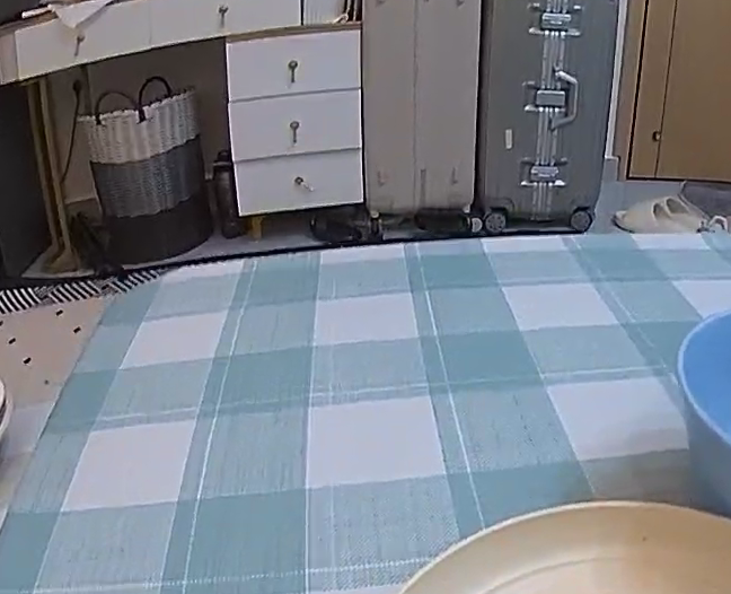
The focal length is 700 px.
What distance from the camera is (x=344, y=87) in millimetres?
2230

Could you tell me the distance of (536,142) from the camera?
2274mm

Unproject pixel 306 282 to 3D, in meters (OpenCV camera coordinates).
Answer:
(-0.064, -0.016, 0.750)

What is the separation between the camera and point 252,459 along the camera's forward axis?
0.486 metres

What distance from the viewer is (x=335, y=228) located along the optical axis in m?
2.471

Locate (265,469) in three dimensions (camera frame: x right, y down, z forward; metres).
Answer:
(-0.073, 0.116, 0.473)

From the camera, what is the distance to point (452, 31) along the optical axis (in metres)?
2.137

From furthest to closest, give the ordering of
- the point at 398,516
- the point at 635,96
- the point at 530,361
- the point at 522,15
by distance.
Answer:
the point at 635,96 > the point at 522,15 > the point at 530,361 > the point at 398,516

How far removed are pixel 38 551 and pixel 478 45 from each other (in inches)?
81.75

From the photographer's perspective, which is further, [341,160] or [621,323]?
[341,160]

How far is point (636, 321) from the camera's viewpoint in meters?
0.627

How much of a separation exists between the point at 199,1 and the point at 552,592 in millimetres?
2191

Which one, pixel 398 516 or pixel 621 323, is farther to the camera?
pixel 621 323

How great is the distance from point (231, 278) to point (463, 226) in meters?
1.734

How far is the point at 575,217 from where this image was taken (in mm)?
2400

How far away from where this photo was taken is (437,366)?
1.889 feet

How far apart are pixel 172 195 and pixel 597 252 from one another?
1.930 m

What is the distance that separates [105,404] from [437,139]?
1897 mm

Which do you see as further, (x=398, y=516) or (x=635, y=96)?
(x=635, y=96)

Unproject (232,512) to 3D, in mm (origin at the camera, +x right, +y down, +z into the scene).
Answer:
(-92, 135, 436)

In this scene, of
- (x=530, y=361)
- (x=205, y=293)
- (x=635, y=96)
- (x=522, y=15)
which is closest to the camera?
(x=530, y=361)

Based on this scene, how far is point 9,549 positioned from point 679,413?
51.2 cm

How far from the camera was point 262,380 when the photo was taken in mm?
582
